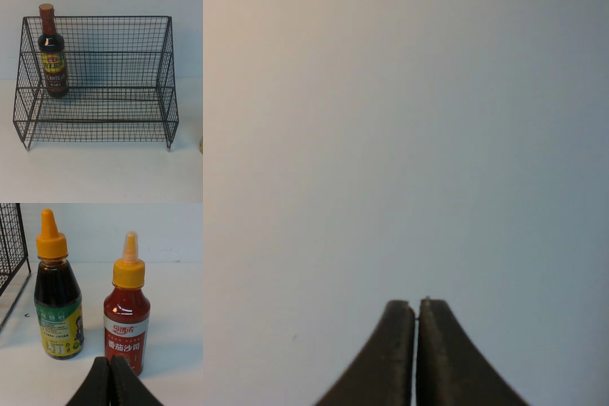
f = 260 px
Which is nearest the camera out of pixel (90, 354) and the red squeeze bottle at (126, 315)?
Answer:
the red squeeze bottle at (126, 315)
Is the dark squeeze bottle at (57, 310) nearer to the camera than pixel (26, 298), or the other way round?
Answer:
the dark squeeze bottle at (57, 310)
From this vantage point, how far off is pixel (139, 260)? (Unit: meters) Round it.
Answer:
0.25 metres
